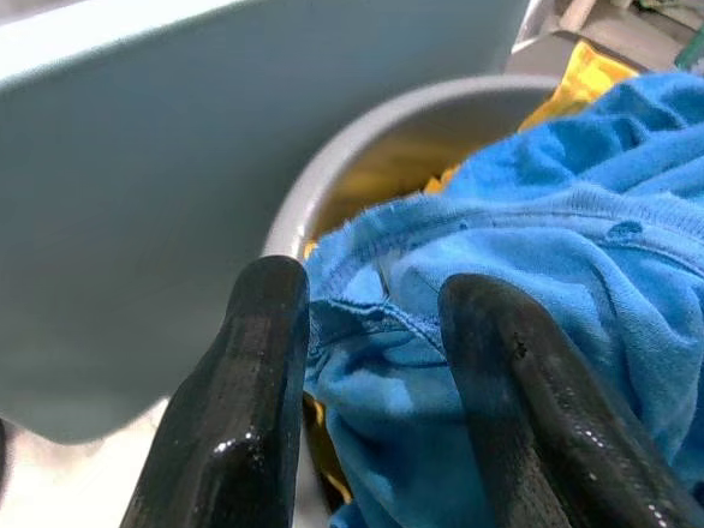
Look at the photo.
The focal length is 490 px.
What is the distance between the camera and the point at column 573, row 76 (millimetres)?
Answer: It's roughly 257 millimetres from the lens.
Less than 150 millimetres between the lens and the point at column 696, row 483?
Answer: yep
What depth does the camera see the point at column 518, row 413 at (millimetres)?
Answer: Looks like 67 millimetres.
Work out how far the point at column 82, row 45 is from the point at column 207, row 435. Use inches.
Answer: Somewhere around 6.4 inches.
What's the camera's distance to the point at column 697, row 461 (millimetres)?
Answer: It's 107 millimetres away.
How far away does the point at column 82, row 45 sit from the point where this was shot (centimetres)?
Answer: I'd say 16.3 centimetres.
